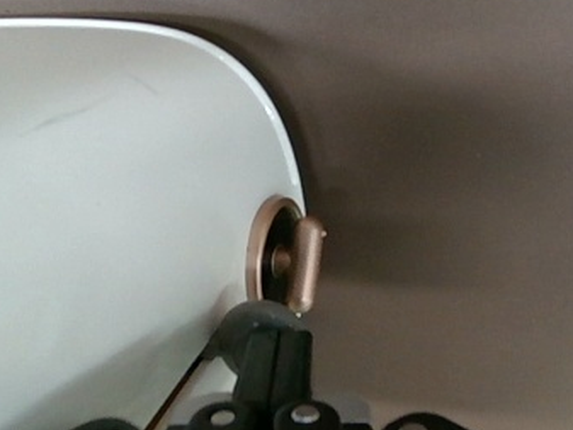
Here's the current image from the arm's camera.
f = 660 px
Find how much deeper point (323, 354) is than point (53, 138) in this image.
0.126m
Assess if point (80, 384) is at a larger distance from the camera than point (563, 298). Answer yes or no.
No
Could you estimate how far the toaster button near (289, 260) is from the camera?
0.201m
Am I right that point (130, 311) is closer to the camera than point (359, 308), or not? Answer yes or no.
Yes
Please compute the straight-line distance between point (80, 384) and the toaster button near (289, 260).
0.088m
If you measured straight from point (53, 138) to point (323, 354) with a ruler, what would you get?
0.160m
